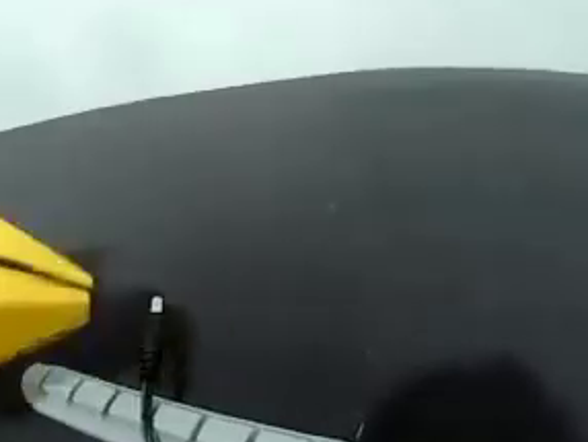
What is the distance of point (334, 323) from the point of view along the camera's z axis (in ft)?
0.528

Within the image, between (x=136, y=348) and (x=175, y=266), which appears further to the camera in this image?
(x=175, y=266)

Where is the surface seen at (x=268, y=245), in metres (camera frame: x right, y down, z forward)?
(-0.012, 0.012, 0.207)

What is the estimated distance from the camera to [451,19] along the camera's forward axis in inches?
14.61

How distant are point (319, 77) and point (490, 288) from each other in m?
0.318

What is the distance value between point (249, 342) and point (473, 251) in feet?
0.346

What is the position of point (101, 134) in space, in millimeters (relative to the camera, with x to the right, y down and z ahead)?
(-194, -94, 415)

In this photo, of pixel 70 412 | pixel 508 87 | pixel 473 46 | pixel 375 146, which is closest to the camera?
pixel 70 412

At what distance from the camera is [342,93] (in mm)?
375

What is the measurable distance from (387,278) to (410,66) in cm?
30.4

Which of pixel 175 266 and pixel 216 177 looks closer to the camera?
pixel 175 266

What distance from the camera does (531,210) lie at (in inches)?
7.87

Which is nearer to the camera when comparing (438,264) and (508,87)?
(438,264)

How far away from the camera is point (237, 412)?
0.132 meters

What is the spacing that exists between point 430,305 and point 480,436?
5.8cm

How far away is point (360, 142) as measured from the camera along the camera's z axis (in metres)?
0.285

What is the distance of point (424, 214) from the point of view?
210 millimetres

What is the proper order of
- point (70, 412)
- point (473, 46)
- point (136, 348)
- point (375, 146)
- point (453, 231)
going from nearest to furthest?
1. point (70, 412)
2. point (136, 348)
3. point (453, 231)
4. point (375, 146)
5. point (473, 46)

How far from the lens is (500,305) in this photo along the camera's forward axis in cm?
15.5

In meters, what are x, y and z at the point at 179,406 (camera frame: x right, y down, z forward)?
(-0.034, 0.058, 0.125)

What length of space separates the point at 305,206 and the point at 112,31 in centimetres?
37.2

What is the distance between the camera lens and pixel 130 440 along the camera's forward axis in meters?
0.119

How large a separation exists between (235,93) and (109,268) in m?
0.277
